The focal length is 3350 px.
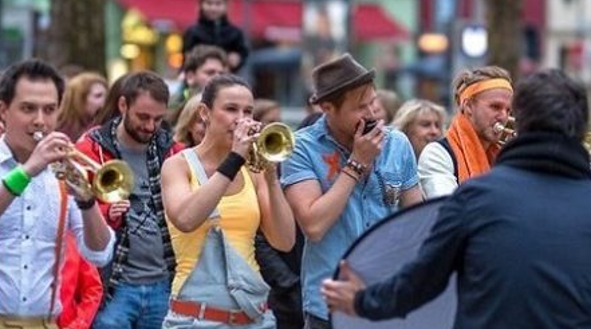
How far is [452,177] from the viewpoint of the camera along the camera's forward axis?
1425 centimetres

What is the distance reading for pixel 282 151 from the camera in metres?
13.2

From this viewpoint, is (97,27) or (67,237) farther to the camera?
(97,27)

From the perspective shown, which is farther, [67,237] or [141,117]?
[141,117]

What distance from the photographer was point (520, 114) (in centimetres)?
1017

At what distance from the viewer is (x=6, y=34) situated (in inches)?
2797

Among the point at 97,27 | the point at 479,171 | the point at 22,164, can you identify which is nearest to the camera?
the point at 22,164

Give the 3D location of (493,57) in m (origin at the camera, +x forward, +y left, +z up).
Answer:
(43.33, -2.56, 1.39)

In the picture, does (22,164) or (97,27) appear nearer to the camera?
(22,164)

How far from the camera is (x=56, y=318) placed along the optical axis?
12.5m

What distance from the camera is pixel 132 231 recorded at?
16239mm

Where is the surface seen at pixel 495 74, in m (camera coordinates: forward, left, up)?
(14.73, -0.88, 0.39)

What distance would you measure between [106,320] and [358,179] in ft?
9.81

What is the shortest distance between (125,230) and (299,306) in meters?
1.29

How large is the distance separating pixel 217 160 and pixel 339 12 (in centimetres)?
4188

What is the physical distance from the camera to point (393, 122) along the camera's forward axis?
788 inches

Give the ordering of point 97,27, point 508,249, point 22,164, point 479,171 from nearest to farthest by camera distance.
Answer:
point 508,249
point 22,164
point 479,171
point 97,27

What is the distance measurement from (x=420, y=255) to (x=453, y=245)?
174 mm

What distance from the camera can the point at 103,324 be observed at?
16.0 meters

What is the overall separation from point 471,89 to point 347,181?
1544mm

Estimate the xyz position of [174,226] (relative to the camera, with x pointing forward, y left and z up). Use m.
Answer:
(13.42, 0.48, -0.25)

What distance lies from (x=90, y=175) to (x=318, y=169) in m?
1.80

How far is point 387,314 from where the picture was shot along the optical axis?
1030 centimetres
